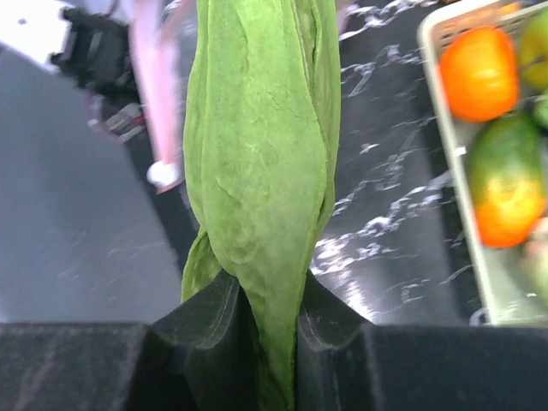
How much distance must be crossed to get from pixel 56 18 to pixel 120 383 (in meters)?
0.44

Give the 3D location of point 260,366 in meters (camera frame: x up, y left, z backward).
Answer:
(-0.043, 0.004, -0.098)

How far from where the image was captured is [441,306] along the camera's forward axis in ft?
1.23

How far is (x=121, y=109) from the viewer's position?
0.53 meters

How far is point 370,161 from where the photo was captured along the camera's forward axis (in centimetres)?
40.7

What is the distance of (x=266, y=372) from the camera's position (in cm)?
9.7

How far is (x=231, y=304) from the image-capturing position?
88 millimetres

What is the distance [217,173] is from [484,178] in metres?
0.30

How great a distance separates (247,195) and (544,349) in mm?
74

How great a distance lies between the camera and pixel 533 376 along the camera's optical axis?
30 mm

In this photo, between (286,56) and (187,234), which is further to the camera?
(187,234)

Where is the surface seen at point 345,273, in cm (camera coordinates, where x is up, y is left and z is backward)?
(-7.5, -7.9, -41.1)

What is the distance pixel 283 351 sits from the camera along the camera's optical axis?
3.72 inches

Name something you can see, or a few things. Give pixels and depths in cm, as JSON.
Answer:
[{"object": "leaves", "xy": [263, 145], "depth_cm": 9.6}]

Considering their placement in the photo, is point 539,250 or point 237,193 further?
point 539,250

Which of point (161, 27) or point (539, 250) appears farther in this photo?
point (539, 250)

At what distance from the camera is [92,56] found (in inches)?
15.07

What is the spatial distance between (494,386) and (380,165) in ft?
1.28
